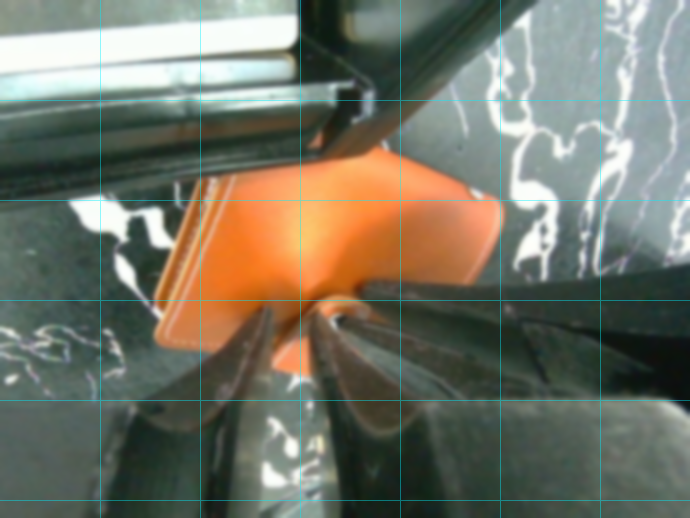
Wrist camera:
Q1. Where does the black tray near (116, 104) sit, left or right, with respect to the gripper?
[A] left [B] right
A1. A

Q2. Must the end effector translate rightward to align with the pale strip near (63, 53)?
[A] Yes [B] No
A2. B

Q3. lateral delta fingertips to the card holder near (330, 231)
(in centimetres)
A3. Right 1.3 centimeters

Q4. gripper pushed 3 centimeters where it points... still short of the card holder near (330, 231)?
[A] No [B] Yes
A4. A

